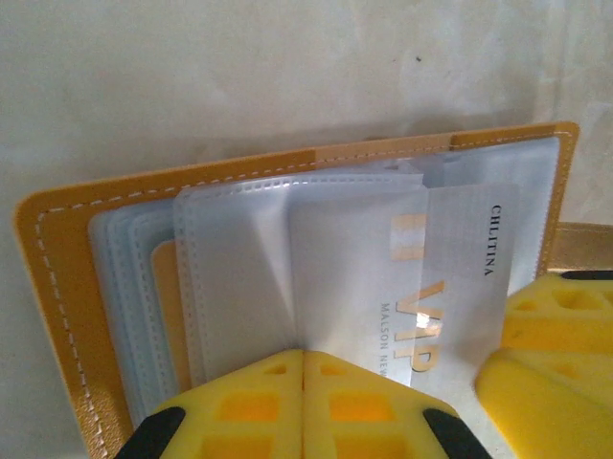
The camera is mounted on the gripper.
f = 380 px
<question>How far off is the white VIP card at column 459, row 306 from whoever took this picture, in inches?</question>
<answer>Depth: 3.7 inches.</answer>
